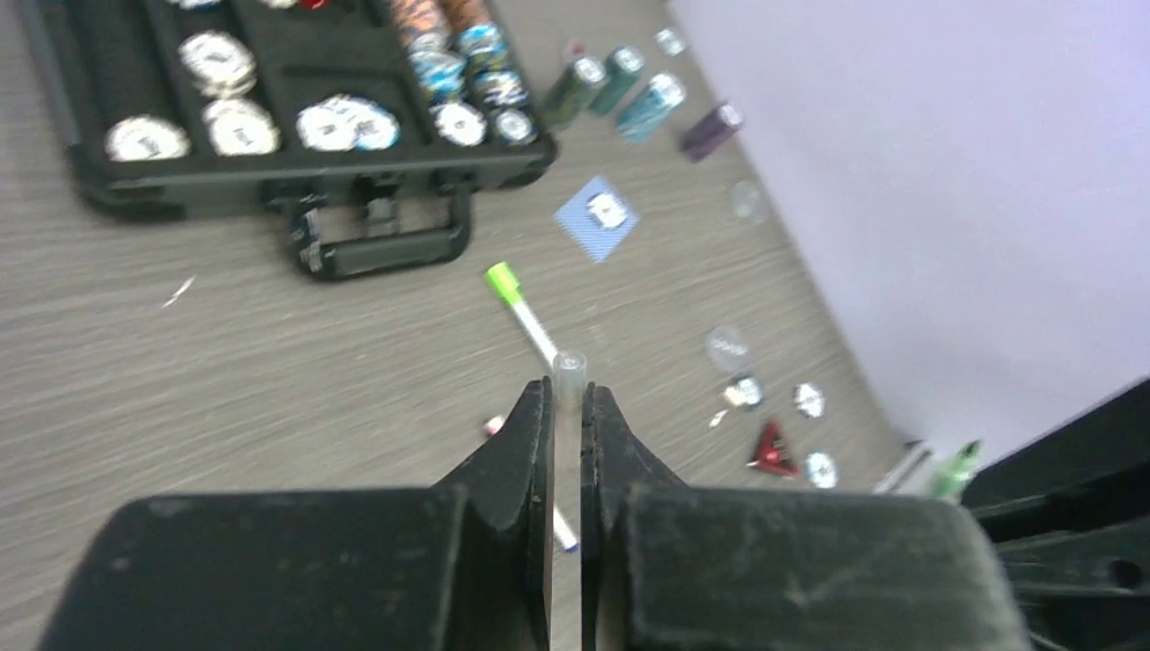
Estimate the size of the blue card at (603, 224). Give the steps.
True span: about 6.4 cm
Edge pixels: (575, 194), (619, 242)
Apparent span = sqrt((619 - 575)^2 + (242 - 194)^2) = 65 px
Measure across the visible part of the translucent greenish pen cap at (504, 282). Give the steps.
True span: about 3.5 cm
Edge pixels: (494, 266), (517, 303)
Apparent span = sqrt((517 - 494)^2 + (303 - 266)^2) = 44 px
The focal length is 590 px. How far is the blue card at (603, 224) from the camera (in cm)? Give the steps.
Depth = focal length * true span / apparent span = 590 * 6.4 / 65 = 58.1 cm
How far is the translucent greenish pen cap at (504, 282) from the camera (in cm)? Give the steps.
Depth = focal length * true span / apparent span = 590 * 3.5 / 44 = 46.9 cm
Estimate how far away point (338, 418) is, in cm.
37.6
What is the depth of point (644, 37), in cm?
76.2
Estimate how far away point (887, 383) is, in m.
0.744
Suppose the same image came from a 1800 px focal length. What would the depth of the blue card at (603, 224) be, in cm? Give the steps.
Depth = focal length * true span / apparent span = 1800 * 6.4 / 65 = 177.2 cm
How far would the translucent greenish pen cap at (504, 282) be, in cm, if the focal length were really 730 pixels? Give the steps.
Depth = focal length * true span / apparent span = 730 * 3.5 / 44 = 58.1 cm
